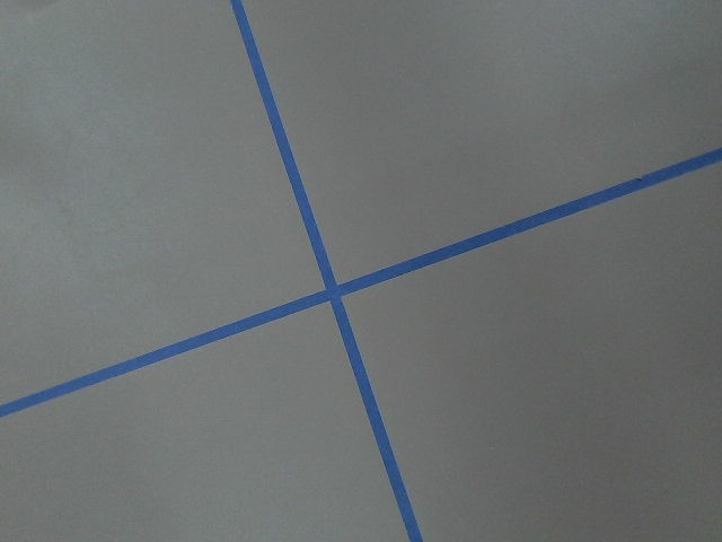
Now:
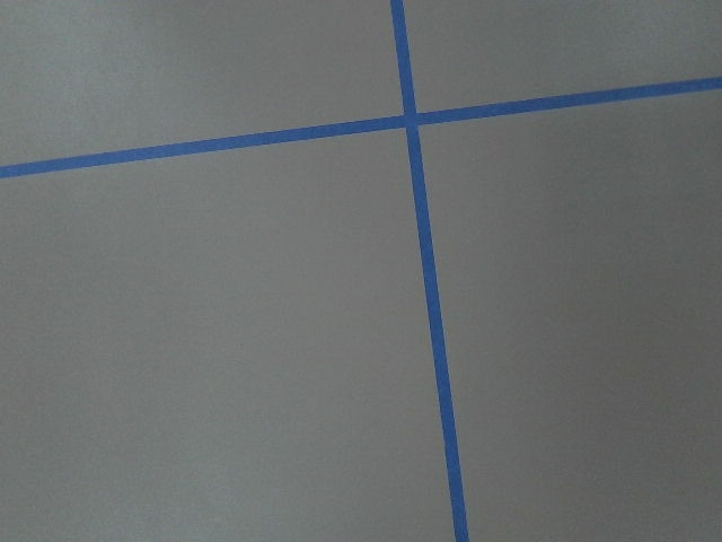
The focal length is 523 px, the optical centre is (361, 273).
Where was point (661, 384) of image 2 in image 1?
[627, 501]
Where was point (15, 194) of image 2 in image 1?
[1, 434]
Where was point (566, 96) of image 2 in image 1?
[471, 239]
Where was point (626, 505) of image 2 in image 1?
out of view
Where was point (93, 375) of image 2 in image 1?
out of view
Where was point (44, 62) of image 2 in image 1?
[4, 309]
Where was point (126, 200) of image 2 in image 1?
[96, 420]
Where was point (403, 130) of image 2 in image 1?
[328, 303]
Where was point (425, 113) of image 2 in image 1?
[345, 283]
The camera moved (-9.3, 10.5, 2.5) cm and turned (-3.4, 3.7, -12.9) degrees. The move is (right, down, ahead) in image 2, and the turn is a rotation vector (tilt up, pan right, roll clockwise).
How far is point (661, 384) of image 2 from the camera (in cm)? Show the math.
In image 1: (627, 501)
Lens distortion: small
With the camera's turn undone = (627, 501) rotated by (3.4, -3.7, 12.9) degrees = (529, 506)
Shift in x = 529 − 661 = -132 px
Pixels from centre = 529 − 361 = 168 px
Depth = (focal length × move right − pixels from centre × move ahead) / shift = (523 × (-9.3) − 168 × 2.5) / (-132) = (-4863.9 − 420) / (-132) = -5283.9 / (-132) = 40.0 cm
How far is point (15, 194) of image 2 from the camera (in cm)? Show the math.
In image 1: (1, 434)
Lens distortion: small
With the camera's turn undone = (1, 434) rotated by (3.4, -3.7, 12.9) degrees = (-71, 317)
Shift in y = 317 − 194 = 123 px
Pixels from centre = 317 − 273 = 44 px
Depth = (focal length × move down − pixels from centre × move ahead) / shift = (523 × 10.5 − 44 × 2.5) / 123 = (5491.5 − 110) / 123 = 5381.5 / 123 = 43.8 cm
